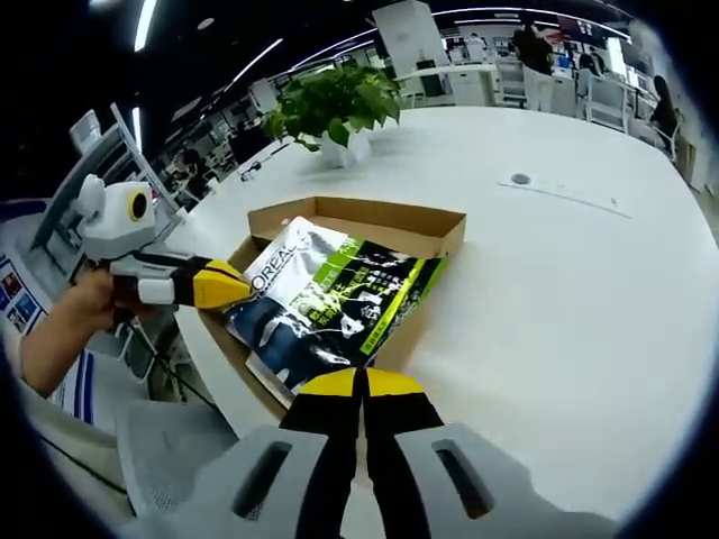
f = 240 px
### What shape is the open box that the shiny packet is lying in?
The open box is rectangular.

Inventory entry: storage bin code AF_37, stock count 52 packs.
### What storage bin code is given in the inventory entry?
The storage bin code is AF_37.

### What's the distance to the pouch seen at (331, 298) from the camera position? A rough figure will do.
Its depth is about 16 cm.

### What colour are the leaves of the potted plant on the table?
The leaves are green.

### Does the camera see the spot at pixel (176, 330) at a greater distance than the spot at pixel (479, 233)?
Yes.

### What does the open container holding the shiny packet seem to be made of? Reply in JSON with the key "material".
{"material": "cardboard"}

